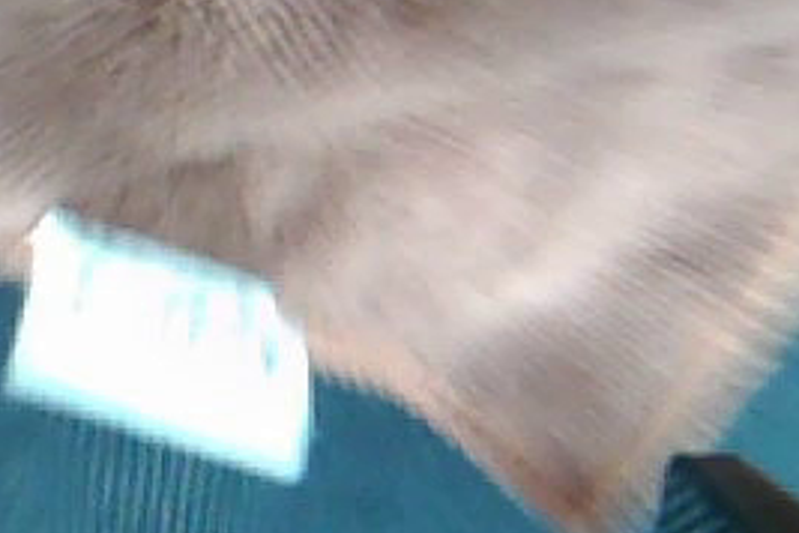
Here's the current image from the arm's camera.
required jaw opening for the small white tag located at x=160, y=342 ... 1.4 in
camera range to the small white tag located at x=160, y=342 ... 6.9 in
